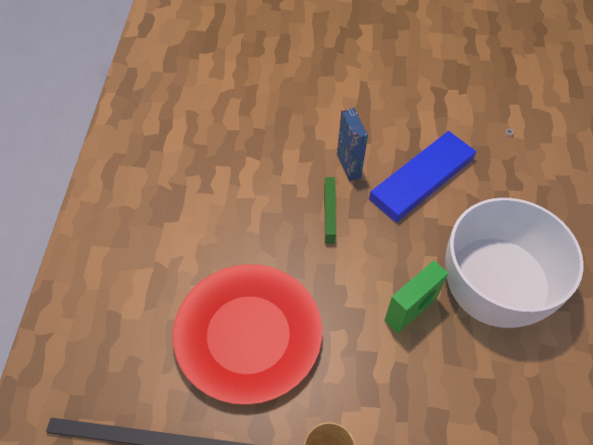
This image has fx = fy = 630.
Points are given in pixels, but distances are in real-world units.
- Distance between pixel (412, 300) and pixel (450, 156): 23 cm
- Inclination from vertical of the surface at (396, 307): 1°
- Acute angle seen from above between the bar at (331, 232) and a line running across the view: 89°
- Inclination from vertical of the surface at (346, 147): 0°
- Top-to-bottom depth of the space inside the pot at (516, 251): 6 cm
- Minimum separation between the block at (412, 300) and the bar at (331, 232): 10 cm
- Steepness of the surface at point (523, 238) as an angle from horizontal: 73°
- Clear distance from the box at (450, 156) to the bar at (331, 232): 4 cm
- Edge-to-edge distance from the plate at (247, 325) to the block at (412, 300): 7 cm
